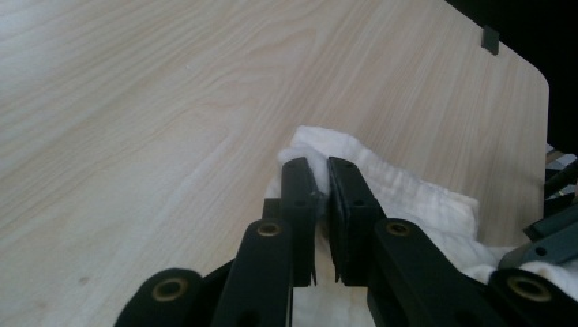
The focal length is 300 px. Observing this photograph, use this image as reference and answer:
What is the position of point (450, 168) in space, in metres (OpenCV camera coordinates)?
(0.124, 0.004, 0.223)

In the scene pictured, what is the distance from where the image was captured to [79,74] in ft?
0.53

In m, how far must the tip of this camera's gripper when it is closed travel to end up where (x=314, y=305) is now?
0.07

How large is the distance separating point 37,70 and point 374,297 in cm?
19.3

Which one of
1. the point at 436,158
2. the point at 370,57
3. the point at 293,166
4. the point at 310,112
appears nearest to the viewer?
the point at 293,166

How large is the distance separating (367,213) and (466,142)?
0.21 meters

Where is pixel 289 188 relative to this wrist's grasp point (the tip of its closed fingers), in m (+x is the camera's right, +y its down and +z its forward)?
(-0.010, 0.001, -0.026)

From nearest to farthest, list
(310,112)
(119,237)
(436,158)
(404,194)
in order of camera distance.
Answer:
(119,237)
(404,194)
(310,112)
(436,158)

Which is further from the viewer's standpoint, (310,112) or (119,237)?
(310,112)

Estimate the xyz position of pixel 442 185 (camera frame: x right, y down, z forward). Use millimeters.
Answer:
(112, 17, 212)

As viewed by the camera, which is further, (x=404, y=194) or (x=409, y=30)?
(x=409, y=30)

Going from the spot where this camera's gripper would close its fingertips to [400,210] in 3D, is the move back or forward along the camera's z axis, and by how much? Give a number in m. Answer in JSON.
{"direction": "forward", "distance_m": 0.048}

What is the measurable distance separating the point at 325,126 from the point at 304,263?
0.442 ft

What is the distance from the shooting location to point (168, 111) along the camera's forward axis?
0.554ft

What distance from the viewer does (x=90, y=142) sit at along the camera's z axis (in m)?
0.15

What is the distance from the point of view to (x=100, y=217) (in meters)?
0.14

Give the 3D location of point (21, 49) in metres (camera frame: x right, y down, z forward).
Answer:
(-0.142, -0.061, 0.157)

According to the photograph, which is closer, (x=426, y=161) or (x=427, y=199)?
(x=427, y=199)

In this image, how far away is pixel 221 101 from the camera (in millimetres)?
183

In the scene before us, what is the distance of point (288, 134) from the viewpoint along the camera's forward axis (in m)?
0.19

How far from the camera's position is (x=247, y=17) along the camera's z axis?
223 mm

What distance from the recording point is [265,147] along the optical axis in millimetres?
179

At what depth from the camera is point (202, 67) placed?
0.622 feet

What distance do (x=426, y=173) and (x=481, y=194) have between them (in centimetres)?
5.1

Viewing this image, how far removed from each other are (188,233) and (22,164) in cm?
8.1

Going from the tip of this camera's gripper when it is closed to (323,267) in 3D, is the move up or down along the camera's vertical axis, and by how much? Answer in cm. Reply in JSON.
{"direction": "down", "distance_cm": 5.0}

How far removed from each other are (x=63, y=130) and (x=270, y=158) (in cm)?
10.7
